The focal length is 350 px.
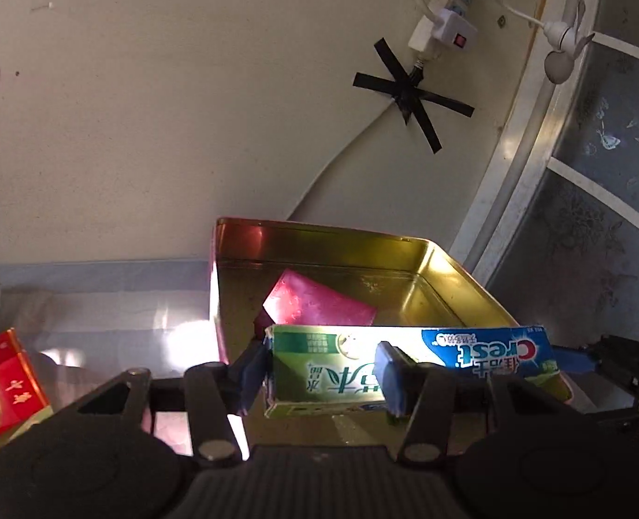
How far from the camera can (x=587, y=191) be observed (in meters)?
0.451

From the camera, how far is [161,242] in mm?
379

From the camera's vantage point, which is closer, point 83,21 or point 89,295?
point 83,21

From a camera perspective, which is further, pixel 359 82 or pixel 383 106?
pixel 383 106

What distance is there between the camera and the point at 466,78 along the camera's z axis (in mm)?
440

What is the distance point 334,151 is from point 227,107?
147 mm

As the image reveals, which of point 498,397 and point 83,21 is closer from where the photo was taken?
point 498,397

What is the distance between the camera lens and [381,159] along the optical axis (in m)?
0.459

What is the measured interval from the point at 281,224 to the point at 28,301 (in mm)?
294

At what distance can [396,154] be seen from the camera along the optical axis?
1.524 ft

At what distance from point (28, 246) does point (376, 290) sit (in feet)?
1.434

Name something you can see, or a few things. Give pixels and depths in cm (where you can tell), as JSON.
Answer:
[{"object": "patterned panel", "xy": [617, 202]}, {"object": "pink packet", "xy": [320, 302], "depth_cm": 31.2}, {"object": "power strip", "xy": [445, 21], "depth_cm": 30.2}, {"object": "open gold tin", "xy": [464, 277], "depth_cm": 41.1}]

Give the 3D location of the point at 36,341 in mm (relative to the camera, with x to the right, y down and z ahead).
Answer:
(-246, 68, 219)

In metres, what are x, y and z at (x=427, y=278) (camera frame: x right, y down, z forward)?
(0.154, 0.027, 0.480)

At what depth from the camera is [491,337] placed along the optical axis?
0.604 ft

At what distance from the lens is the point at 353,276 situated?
461 mm

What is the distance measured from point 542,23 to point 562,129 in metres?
0.239

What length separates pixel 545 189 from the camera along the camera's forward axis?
524 millimetres
